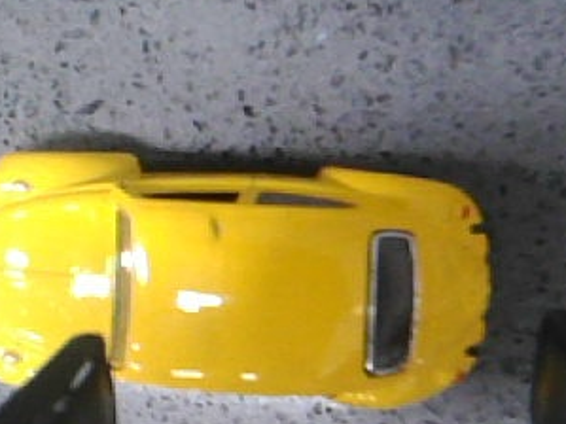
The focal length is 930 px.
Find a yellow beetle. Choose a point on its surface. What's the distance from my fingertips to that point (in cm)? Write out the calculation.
Where the fingertips would meet: at (339, 394), depth ≈ 11.7 cm
Yellow beetle: at (336, 282), depth ≈ 16.8 cm
Forward = object depth − fingertip depth = 16.8 − 11.7 = 5.1 cm
Right of the fingertips ≈ 0.1 cm
Down from the fingertips ≈ -0.6 cm
Total distance = √(forward² + right² + down²) = √(5.1² + 0.1² + (-0.6)²) = 5.1 cm
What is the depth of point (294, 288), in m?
0.167
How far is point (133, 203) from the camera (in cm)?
16.9
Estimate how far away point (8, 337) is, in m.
0.177
